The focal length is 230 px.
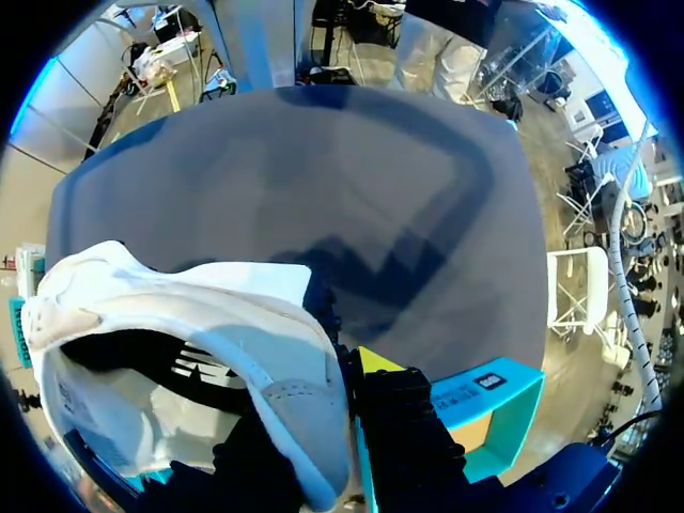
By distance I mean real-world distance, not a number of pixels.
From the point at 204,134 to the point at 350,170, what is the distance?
31.1 cm

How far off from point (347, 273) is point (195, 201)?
1.003 ft

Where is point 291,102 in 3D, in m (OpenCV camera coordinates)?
(-0.100, -0.326, 0.371)

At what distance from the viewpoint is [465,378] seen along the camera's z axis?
357 mm

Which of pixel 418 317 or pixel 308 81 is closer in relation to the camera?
pixel 418 317

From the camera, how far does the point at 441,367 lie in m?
0.381

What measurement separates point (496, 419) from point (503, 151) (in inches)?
28.08

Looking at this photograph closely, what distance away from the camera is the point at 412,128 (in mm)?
401

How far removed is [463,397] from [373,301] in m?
0.242

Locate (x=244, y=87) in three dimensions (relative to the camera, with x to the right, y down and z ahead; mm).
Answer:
(-365, -664, 610)

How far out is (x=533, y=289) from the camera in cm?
42.8

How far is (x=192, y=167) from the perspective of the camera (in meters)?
0.340

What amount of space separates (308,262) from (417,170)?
27.1 cm

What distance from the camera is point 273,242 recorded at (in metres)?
0.355

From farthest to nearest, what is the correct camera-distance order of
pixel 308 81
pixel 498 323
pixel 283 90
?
pixel 308 81, pixel 498 323, pixel 283 90

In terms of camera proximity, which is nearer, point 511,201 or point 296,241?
point 296,241

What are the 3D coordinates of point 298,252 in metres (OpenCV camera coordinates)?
(-0.067, -0.014, 0.360)

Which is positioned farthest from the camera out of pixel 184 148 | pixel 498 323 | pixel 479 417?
pixel 498 323

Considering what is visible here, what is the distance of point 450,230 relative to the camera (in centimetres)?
39.8

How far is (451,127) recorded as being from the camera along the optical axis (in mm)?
417

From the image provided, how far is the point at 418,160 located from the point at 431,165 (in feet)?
0.097

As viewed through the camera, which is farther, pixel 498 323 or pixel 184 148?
pixel 498 323

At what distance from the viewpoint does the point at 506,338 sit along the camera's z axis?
16.02 inches
